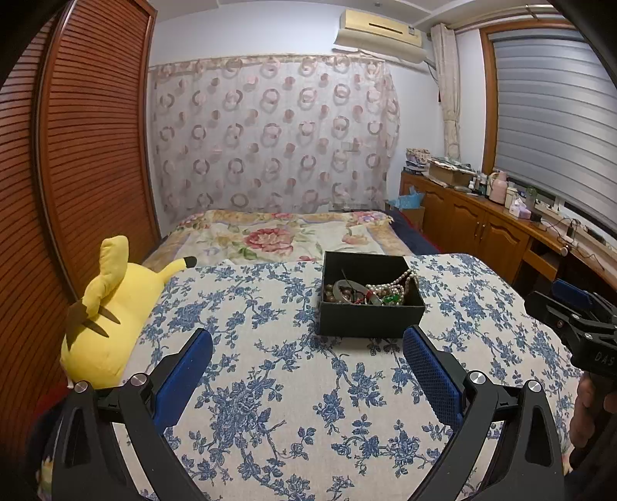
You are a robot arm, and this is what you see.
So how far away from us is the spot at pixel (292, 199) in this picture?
Around 7.1 ft.

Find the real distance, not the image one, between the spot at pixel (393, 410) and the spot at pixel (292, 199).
I get 7.0 ft.

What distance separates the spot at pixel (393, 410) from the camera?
That's 0.6 ft.

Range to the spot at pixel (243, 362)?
It's roughly 0.8 ft from the lens.

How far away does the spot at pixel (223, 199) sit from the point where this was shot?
Looks like 6.7 ft.

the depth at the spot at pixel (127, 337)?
Maybe 1.3 ft.

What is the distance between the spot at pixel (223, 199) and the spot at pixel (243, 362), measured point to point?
About 6.7 ft.

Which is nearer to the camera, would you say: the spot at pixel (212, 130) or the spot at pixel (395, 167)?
The spot at pixel (212, 130), it seems.

